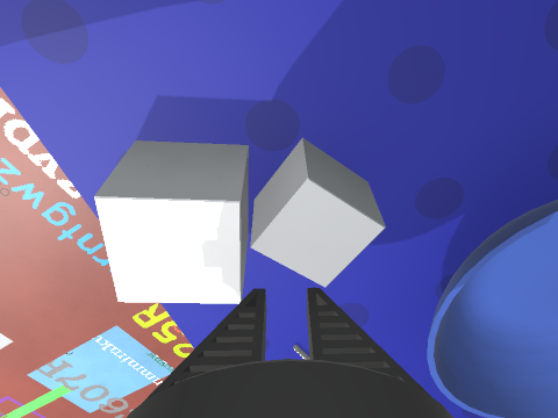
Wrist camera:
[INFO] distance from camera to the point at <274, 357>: 9 inches.
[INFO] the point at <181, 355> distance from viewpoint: 9 inches.
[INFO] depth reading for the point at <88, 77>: 6 inches.
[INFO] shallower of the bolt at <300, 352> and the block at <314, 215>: The block.
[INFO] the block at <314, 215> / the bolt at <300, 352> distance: 5 inches.
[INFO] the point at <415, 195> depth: 7 inches.
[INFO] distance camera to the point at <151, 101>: 6 inches.
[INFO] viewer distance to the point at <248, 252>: 8 inches.
